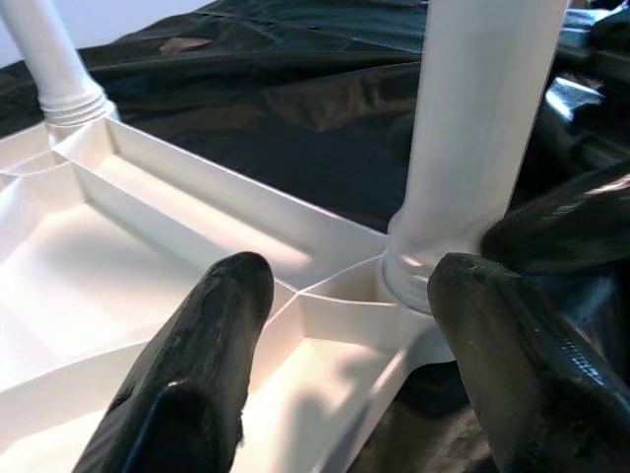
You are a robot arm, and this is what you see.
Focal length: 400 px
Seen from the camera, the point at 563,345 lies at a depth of 6.1 cm.
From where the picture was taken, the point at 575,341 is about 6.2 cm away.
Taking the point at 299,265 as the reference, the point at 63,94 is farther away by 8.8 cm.
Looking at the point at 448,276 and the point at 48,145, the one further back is the point at 48,145.
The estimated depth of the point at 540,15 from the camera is 9.3 cm.
